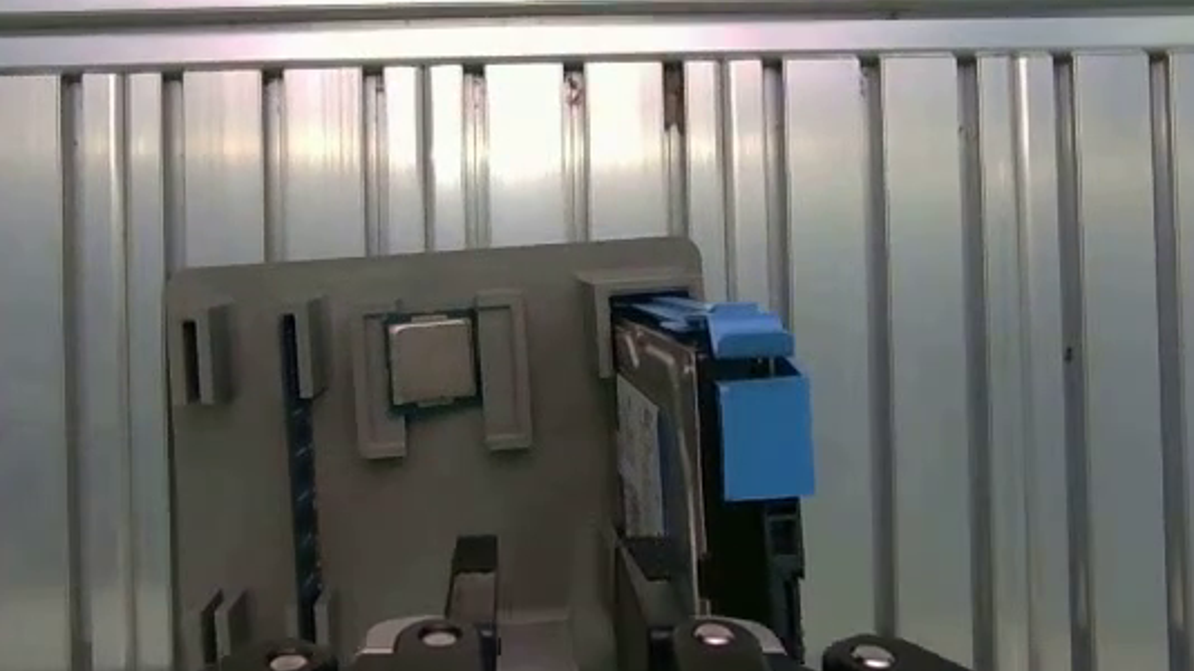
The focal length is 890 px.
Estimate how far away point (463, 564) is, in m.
0.148
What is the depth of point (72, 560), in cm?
34.8
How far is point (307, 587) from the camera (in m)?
0.322
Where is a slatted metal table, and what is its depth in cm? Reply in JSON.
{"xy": [16, 358], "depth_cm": 34.9}
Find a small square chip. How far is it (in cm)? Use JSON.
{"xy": [425, 354], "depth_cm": 33.4}
